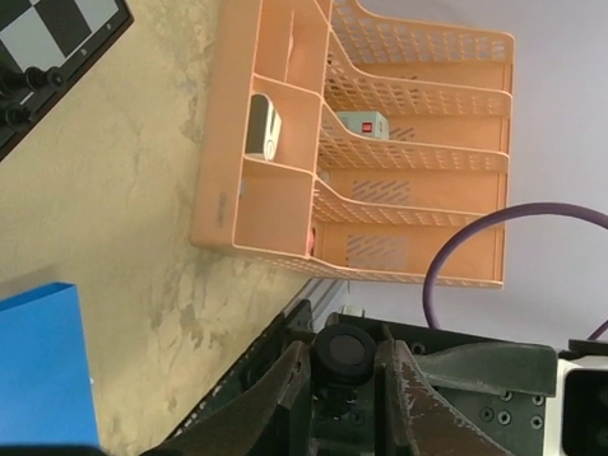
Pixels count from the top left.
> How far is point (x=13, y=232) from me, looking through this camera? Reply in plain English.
Point (x=13, y=232) appears at a camera distance of 13.3 inches.
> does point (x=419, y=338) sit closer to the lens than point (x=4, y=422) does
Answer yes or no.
Yes
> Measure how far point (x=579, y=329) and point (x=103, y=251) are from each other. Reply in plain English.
The straight-line distance between point (x=579, y=329) and point (x=103, y=251) is 28.4 inches.
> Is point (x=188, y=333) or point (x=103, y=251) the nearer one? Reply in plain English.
Of point (x=188, y=333) and point (x=103, y=251), the lower depth value goes to point (x=103, y=251).
